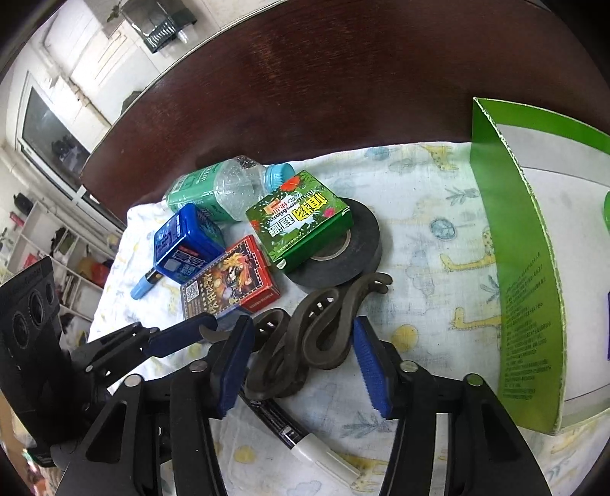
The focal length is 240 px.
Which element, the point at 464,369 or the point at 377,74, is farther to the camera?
the point at 377,74

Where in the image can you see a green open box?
[522,286]

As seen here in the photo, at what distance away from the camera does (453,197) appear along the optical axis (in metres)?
0.152

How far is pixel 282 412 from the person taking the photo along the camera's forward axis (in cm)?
12.0

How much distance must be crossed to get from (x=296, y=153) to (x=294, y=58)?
94 mm

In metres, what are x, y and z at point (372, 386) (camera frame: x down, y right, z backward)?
(0.050, 0.027, -0.081)

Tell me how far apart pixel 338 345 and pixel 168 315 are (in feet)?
0.613

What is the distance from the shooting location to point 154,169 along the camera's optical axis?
24.5cm

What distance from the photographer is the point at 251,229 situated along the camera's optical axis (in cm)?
21.5

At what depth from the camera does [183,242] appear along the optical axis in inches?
6.71

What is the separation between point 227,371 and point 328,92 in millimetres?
188

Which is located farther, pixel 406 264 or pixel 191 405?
pixel 406 264

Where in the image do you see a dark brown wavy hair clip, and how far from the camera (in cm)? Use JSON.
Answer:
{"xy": [324, 332], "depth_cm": 12.1}

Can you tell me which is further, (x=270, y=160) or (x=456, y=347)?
(x=270, y=160)

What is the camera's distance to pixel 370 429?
10.5 centimetres

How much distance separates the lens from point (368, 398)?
0.114 m

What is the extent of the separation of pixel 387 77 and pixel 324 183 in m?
0.113

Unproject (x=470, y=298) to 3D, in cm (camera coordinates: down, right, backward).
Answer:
(2.3, 10.2, -11.7)

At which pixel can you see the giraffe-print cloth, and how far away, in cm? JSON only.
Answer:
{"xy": [419, 237], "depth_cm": 15.0}

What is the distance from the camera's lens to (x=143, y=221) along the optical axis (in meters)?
0.332
